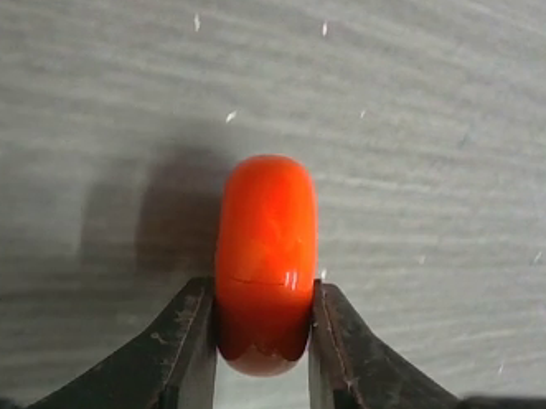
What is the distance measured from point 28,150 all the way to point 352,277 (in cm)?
10.2

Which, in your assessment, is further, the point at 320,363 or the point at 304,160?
the point at 304,160

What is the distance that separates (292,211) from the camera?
0.425ft

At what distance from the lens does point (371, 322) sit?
7.94 inches

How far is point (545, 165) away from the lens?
10.29 inches

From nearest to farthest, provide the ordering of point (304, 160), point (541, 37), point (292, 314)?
point (292, 314), point (304, 160), point (541, 37)

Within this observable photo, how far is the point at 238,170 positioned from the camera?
0.446 feet

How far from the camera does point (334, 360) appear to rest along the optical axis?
0.097 metres

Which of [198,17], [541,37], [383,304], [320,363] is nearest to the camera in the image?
[320,363]

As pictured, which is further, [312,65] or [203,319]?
[312,65]

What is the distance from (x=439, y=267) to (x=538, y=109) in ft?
0.279

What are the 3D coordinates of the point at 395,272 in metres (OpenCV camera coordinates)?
(0.039, 0.022, 0.208)

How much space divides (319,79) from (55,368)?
0.343 ft

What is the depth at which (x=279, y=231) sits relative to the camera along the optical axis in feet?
0.416

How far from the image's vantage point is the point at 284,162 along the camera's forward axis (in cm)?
13.7

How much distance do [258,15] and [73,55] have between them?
2.09 inches

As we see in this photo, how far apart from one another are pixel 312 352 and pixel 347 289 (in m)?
0.072

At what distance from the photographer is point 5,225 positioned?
133 millimetres

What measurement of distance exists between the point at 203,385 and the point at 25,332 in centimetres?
4.3

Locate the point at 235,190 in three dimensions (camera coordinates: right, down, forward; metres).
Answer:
(-0.008, -0.003, 0.132)

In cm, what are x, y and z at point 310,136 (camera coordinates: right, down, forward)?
(1.1, -1.9, 18.4)

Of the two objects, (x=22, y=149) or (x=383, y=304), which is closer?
(x=22, y=149)

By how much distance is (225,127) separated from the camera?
16.6cm
